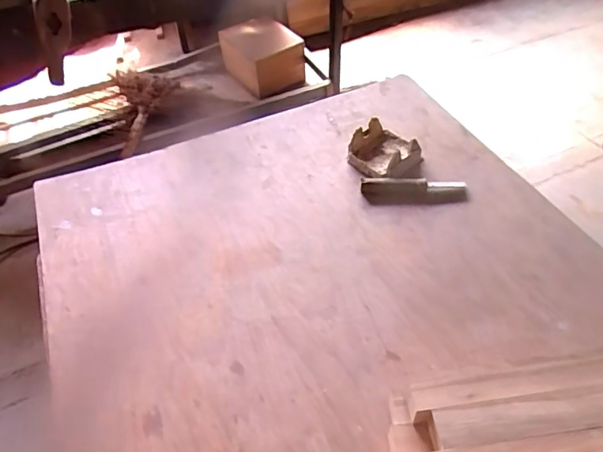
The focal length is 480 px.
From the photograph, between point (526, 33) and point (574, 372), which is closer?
point (574, 372)

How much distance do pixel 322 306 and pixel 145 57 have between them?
2325 millimetres

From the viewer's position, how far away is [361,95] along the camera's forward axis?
3.259 feet

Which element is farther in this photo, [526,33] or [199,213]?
[526,33]

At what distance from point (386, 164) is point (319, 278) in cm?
26.3

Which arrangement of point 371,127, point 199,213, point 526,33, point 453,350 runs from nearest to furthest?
1. point 453,350
2. point 199,213
3. point 371,127
4. point 526,33

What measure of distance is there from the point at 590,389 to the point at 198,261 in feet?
1.825

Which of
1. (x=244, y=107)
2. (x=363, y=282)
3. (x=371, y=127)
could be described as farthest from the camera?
(x=244, y=107)

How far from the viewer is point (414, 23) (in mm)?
2468

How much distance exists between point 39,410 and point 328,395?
45.79 inches

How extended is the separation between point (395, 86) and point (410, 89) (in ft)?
0.133

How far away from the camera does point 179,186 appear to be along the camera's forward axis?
2.819 ft

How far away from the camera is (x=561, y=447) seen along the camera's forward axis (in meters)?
0.487

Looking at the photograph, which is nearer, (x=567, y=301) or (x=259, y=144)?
(x=567, y=301)

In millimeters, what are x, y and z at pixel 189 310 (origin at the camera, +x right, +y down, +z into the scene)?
(-171, 128, 725)

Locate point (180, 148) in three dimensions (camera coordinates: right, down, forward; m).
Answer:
(-0.243, -0.155, 0.954)

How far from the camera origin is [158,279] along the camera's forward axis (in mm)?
757

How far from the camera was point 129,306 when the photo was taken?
71.0 cm

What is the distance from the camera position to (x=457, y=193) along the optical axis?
823mm

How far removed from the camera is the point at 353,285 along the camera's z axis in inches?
28.71

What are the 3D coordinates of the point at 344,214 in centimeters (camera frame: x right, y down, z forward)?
(7.5, -2.0, 81.7)

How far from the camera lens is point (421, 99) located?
101.5cm

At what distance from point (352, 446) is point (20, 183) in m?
1.770
